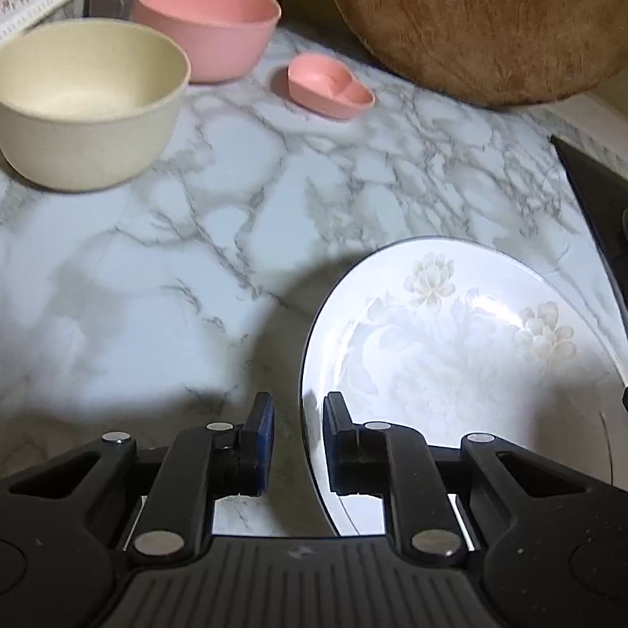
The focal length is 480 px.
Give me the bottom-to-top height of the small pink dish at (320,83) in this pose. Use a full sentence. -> In this pose, the height of the small pink dish at (320,83) is 0.021 metres.
